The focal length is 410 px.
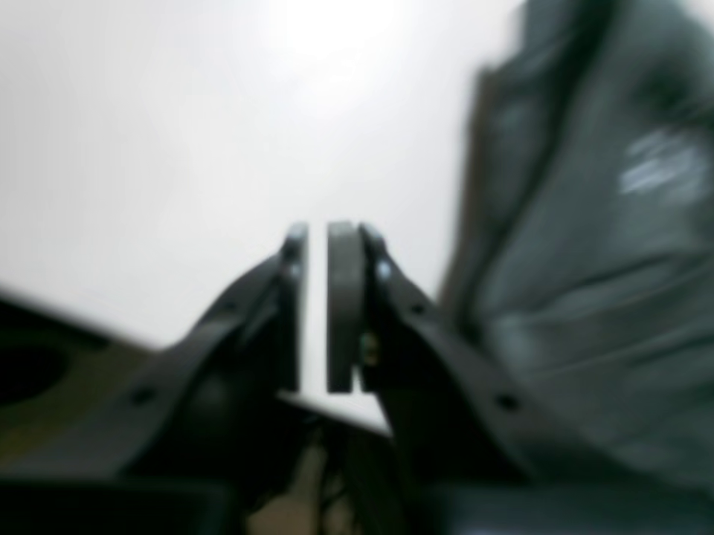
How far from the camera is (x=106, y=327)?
0.465ft

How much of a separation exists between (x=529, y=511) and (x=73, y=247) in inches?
6.13

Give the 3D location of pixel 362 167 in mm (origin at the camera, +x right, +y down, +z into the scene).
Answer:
(2, -40, 161)

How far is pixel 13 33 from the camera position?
0.127 metres

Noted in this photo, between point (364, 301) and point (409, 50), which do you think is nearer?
point (364, 301)

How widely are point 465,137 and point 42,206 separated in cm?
16.3

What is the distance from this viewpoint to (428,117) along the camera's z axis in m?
0.167

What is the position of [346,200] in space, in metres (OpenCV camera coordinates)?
(-0.004, -0.027, 0.161)

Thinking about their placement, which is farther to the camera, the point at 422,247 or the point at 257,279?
the point at 422,247

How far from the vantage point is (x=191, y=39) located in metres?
0.142

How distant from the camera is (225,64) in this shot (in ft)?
0.477

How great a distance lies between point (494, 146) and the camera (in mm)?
171

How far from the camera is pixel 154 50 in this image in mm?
139

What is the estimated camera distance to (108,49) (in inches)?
5.31

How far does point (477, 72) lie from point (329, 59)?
0.062m

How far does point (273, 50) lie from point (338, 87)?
0.028 meters

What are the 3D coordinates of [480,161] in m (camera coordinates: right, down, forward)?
(0.051, -0.045, 0.175)

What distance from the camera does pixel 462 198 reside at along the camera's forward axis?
6.84 inches

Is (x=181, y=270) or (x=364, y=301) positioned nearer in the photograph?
(x=364, y=301)
